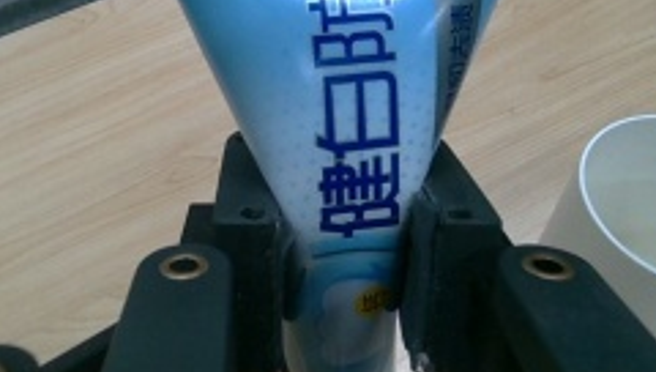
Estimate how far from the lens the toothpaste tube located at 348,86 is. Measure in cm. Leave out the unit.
7.7
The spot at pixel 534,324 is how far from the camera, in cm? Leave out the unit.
6.5
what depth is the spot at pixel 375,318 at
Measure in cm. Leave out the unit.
9.3
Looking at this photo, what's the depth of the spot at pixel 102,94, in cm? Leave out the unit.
37.9
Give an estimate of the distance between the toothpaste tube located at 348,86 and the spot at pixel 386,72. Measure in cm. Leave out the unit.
0.5
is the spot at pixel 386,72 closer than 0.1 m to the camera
yes
